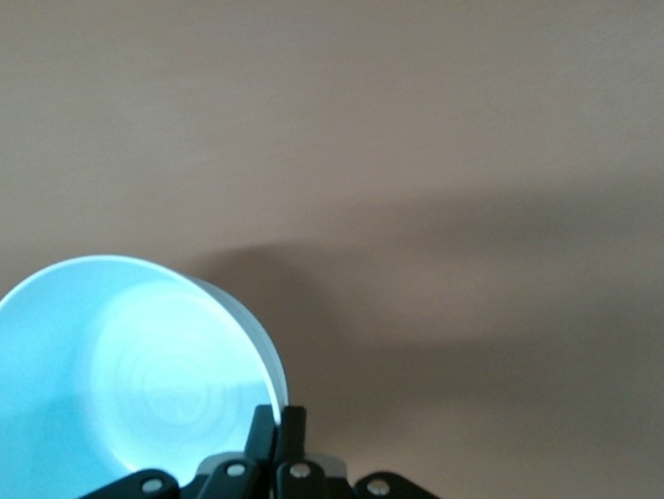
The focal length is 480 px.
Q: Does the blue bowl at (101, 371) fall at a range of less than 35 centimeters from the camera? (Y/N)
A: Y
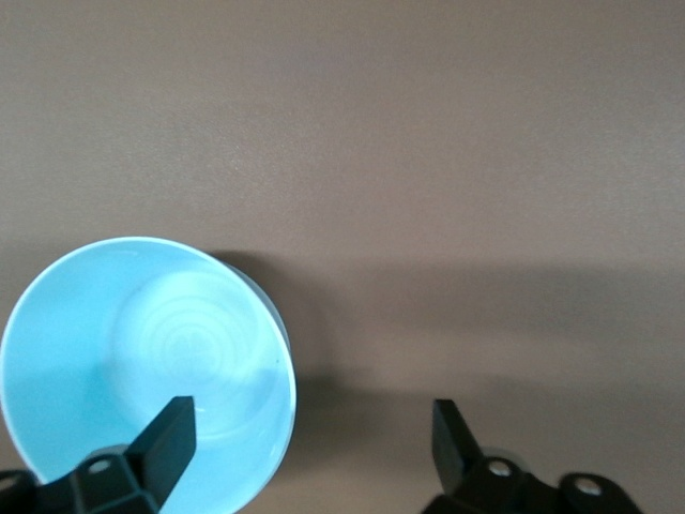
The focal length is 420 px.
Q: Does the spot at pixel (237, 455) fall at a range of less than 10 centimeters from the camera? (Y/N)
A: N
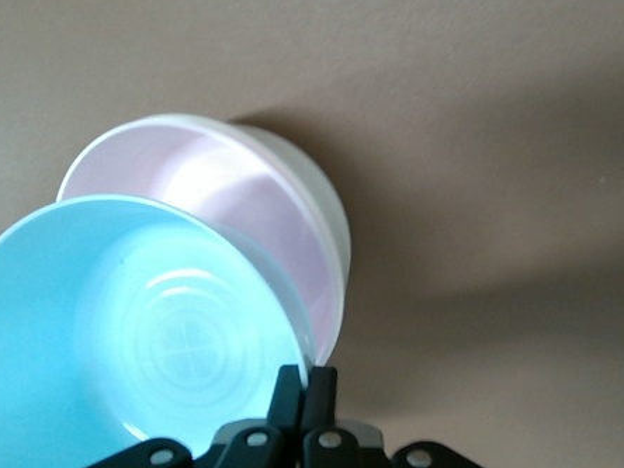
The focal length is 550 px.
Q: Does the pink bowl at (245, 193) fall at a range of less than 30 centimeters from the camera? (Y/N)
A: Y
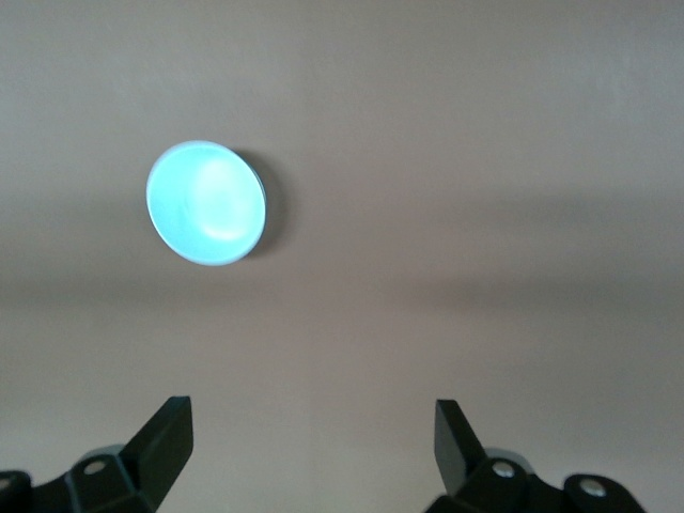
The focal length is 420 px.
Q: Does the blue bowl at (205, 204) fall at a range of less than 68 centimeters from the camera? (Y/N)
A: Y
